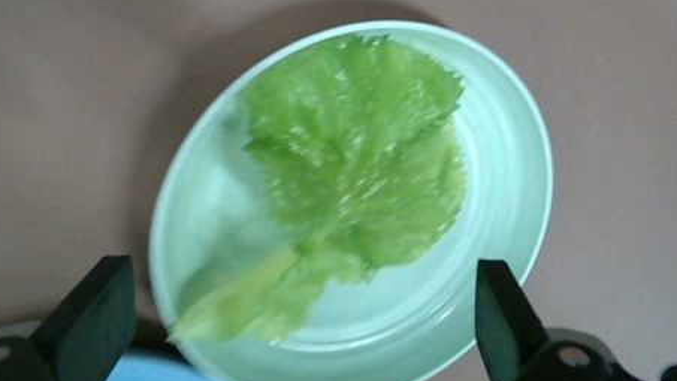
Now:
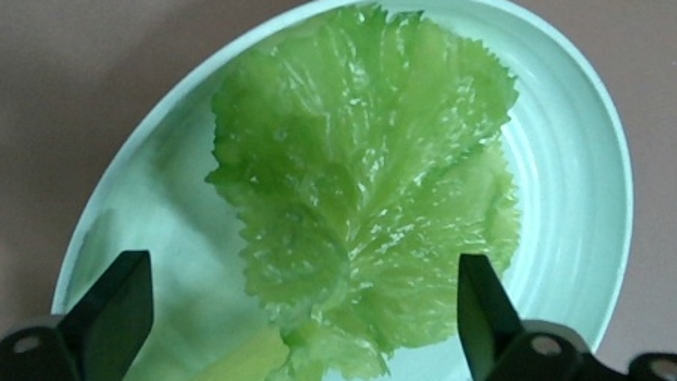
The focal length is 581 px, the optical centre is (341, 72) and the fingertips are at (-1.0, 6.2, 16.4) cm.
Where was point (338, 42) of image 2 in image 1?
[327, 60]
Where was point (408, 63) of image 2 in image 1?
[379, 70]
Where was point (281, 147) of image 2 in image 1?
[291, 128]
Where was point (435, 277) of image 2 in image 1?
[403, 216]
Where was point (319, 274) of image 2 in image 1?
[316, 208]
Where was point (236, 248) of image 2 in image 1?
[262, 190]
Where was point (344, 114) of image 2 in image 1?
[333, 106]
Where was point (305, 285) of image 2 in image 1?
[307, 214]
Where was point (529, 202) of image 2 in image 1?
[477, 165]
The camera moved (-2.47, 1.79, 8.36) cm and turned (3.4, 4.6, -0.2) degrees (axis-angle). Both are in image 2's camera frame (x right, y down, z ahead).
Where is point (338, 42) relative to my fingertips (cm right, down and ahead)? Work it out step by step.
Same point in image 1: (327, 60)
Lens distortion: small
Without the rotation = (327, 60) rotated by (-3.4, -4.6, 0.2) degrees = (280, 94)
Parallax in x = 280 - 338 = -58 px
Pixels from centre = 280 - 341 = -61 px
Depth = (focal length * move right - pixels from centre * move ahead) / parallax = (581 * (-2.47) - (-61) * 8.36) / (-58) = (-1435.07 - (-509.96)) / (-58) = -925.11 / (-58) = 16.0 cm
Right of the camera = (x - centre x) * depth / focal length = (338 - 341) * 16.0 / 581 = -0.1 cm
Down from the camera = (y - centre y) * depth / focal length = (42 - 72) * 16.0 / 581 = -0.8 cm
From the fingertips = (right, down, depth) - fingertips = (-0.1, -0.8, 16.0) - (-1.0, 6.2, 16.4) = (0.9, -7.0, -0.4) cm
Would closing now pinch that exact spot? no
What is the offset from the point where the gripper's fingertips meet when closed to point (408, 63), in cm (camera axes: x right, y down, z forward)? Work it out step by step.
Same point in image 1: (379, 70)
Lens distortion: small
Without the rotation = (379, 70) rotated by (-3.4, -4.6, 0.2) degrees = (332, 105)
Parallax in x = 332 - 408 = -76 px
Pixels from centre = 332 - 341 = -9 px
Depth = (focal length * move right - pixels from centre * move ahead) / parallax = (581 * (-2.47) - (-9) * 8.36) / (-76) = (-1435.07 - (-75.24)) / (-76) = -1359.83 / (-76) = 17.9 cm
Right of the camera = (x - centre x) * depth / focal length = (408 - 341) * 17.9 / 581 = 2.1 cm
Down from the camera = (y - centre y) * depth / focal length = (63 - 72) * 17.9 / 581 = -0.3 cm
From the fingertips = (right, down, depth) - fingertips = (2.1, -0.3, 17.9) - (-1.0, 6.2, 16.4) = (3.1, -6.5, 1.5) cm
Would closing now pinch that exact spot? no
